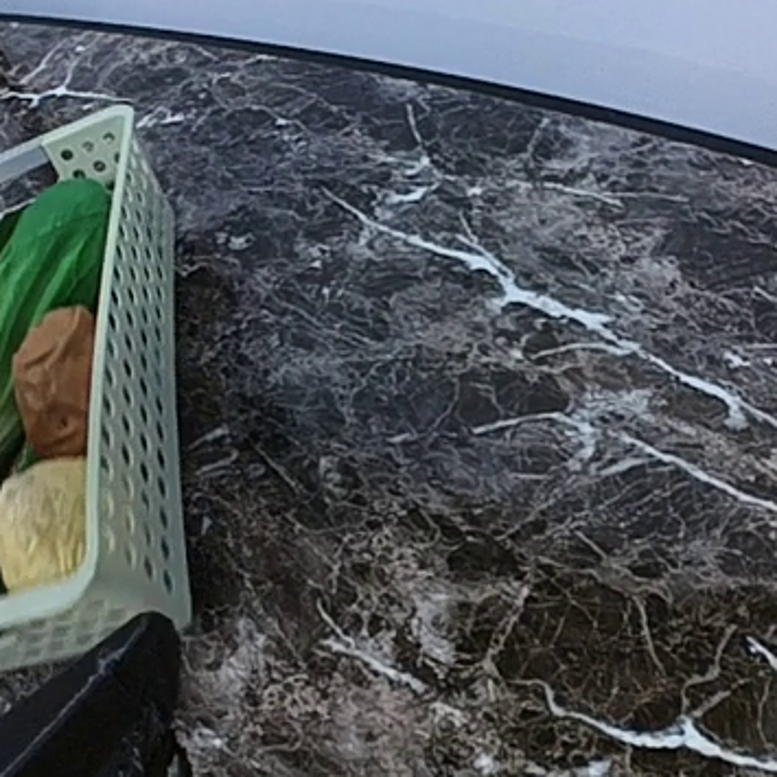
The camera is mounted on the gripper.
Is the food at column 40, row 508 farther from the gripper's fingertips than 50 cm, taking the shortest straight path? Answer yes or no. No
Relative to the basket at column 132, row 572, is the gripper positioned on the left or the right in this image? Right
